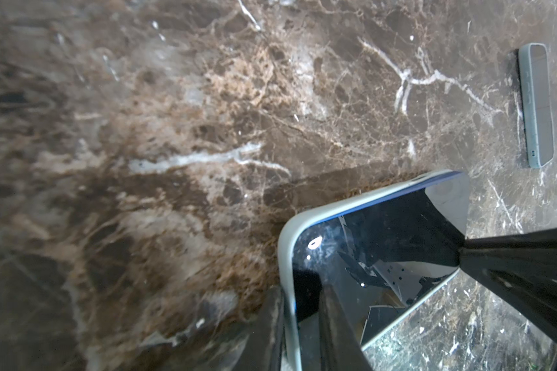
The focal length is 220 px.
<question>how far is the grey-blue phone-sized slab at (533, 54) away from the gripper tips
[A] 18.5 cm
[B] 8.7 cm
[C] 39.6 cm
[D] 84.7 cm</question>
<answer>C</answer>
